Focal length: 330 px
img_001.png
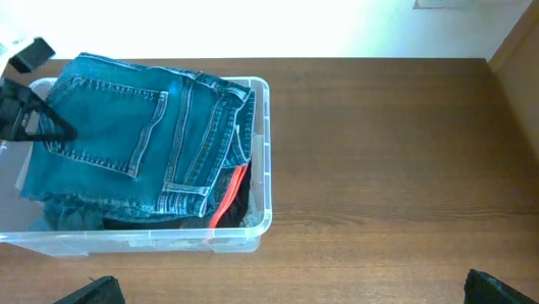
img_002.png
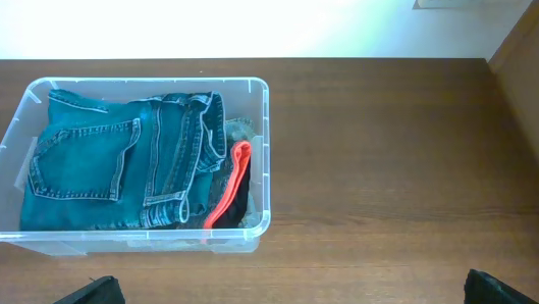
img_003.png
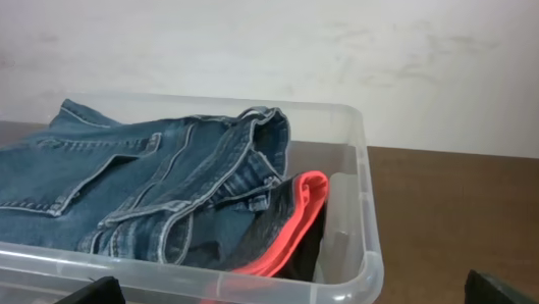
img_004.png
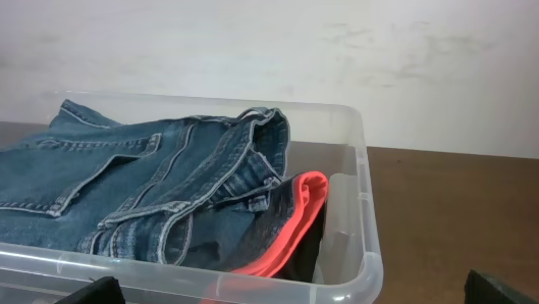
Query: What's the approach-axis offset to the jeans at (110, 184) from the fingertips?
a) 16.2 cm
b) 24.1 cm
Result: a)
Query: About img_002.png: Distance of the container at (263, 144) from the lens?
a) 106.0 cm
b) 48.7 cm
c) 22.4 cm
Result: b)
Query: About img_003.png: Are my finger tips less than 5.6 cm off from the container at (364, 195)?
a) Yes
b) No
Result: b)
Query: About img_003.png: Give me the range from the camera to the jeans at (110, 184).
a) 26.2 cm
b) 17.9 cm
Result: a)
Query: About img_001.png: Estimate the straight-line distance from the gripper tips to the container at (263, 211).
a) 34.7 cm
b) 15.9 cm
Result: a)
